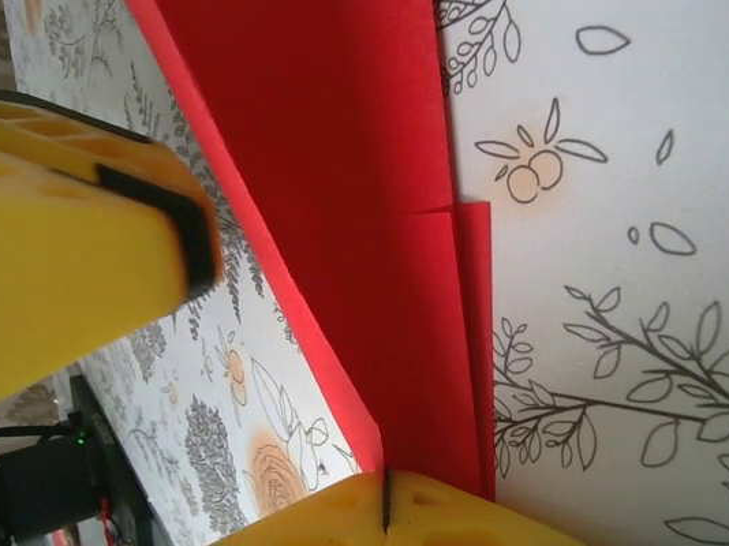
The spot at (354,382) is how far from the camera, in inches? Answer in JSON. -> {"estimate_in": 3.6}
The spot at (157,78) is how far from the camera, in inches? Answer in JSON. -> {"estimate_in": 7.2}
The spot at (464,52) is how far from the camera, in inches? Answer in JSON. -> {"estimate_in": 3.0}
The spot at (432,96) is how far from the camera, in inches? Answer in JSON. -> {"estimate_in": 3.1}
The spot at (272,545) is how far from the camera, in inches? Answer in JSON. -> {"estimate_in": 2.6}
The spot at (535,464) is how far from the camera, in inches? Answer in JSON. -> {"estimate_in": 3.0}
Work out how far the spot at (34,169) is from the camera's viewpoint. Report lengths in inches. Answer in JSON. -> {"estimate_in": 3.1}
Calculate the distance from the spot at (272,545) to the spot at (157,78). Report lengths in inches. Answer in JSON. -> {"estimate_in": 6.4}
